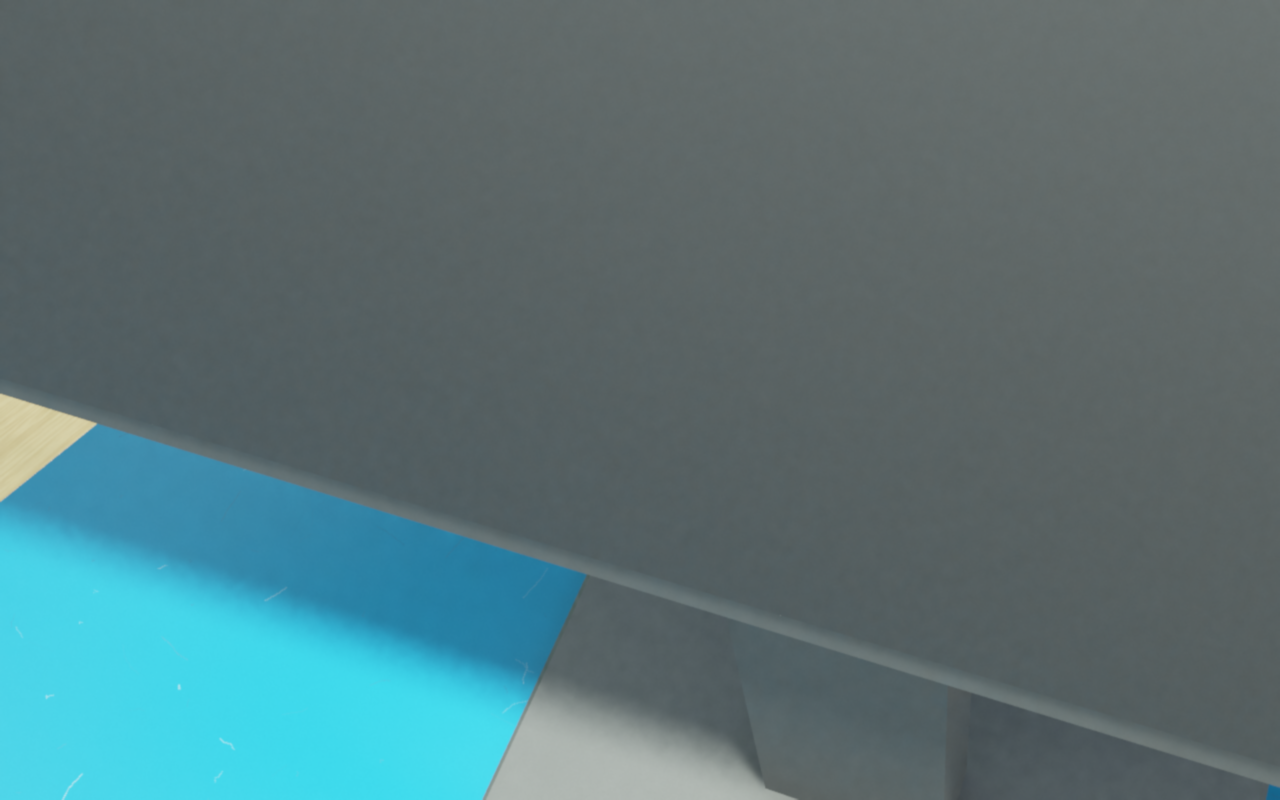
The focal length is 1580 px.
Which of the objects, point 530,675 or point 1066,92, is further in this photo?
point 530,675

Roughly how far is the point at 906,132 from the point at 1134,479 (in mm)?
78

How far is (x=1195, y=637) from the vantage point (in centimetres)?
28.2

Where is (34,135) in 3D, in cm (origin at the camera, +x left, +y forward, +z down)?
(11.4, 29.8, -5.0)

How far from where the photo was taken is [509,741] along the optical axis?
1.648 ft

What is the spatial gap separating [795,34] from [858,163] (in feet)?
0.075

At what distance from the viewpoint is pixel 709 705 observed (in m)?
0.497

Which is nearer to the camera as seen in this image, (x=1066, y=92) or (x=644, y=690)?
(x=1066, y=92)

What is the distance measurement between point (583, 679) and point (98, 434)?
227 mm

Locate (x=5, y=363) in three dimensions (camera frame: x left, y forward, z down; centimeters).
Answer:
(16.3, 40.5, -0.9)

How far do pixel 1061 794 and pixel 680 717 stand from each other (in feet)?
0.383

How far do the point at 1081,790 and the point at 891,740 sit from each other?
0.091 m

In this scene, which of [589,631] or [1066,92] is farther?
[589,631]

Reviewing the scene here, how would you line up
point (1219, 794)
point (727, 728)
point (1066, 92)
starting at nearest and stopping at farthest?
point (1066, 92) < point (1219, 794) < point (727, 728)

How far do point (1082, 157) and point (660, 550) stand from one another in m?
0.167

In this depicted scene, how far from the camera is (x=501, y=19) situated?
0.218 metres

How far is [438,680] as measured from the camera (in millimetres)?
527

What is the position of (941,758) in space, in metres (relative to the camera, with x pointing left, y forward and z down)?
(-0.077, 0.404, 0.092)

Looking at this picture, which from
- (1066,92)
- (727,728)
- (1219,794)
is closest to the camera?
(1066,92)

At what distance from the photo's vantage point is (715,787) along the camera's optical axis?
48.2 cm

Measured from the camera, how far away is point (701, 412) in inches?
11.23

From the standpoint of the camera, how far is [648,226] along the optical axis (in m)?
0.244

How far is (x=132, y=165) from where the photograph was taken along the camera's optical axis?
0.961ft
